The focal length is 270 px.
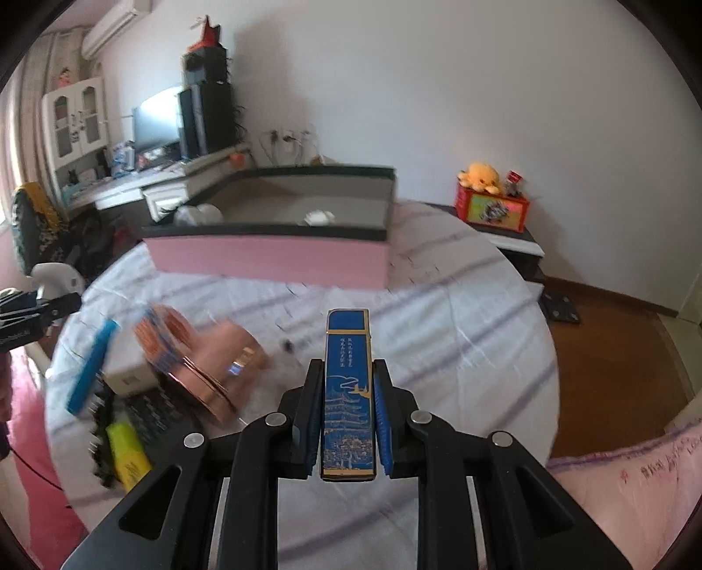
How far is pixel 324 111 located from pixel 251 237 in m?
1.180

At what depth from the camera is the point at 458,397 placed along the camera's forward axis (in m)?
0.147

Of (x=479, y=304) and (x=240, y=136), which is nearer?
(x=479, y=304)

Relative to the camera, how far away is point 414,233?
30.9 centimetres

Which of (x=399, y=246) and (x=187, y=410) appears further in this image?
(x=399, y=246)

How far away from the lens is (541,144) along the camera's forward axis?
878mm

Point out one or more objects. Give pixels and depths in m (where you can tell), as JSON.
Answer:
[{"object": "blue stick", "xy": [91, 364]}, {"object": "black remote", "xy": [148, 412], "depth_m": 0.125}, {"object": "slim blue box", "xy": [348, 390], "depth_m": 0.091}, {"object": "open pink box", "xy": [272, 259], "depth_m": 0.233}, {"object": "yellow marker", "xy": [127, 456]}, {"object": "copper-coloured round tin", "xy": [210, 368], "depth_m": 0.130}]

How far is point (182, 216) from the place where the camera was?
0.270 meters

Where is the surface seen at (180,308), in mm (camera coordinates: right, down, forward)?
(-154, 8, 219)

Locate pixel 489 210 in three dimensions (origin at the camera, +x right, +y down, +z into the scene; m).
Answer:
(0.621, -0.387, 1.002)

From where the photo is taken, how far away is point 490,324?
0.192 metres

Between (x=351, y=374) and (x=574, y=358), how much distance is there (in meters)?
1.400

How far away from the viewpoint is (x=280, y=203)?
398 millimetres

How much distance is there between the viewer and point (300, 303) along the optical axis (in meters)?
0.222

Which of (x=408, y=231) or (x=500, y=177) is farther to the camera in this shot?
(x=500, y=177)

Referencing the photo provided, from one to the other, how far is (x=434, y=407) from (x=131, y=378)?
7.56 inches

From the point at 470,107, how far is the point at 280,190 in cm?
107.0

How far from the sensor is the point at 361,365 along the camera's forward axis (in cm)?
9.9
